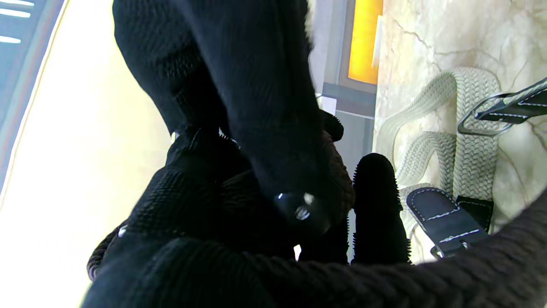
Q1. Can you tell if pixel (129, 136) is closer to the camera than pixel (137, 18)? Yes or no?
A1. No

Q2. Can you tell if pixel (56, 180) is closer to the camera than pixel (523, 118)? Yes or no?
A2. No

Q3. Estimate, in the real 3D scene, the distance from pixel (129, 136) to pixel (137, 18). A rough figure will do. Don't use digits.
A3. Forty centimetres

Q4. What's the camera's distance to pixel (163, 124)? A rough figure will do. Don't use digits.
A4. Forty-two centimetres

